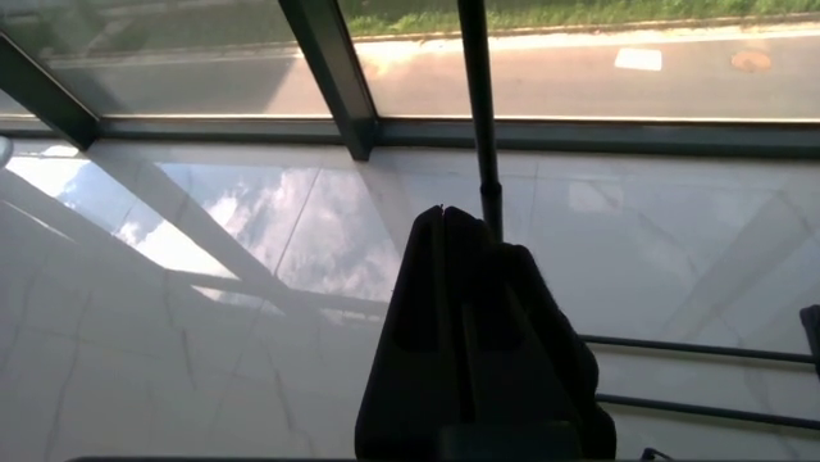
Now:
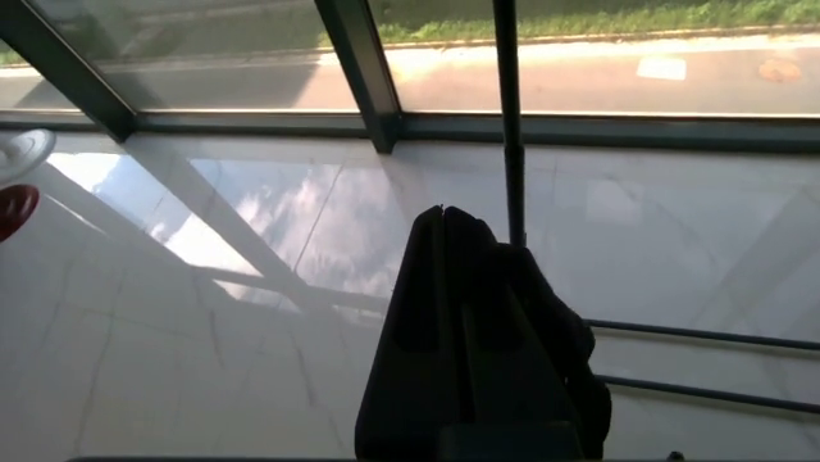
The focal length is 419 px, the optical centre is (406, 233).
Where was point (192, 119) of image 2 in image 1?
[159, 123]
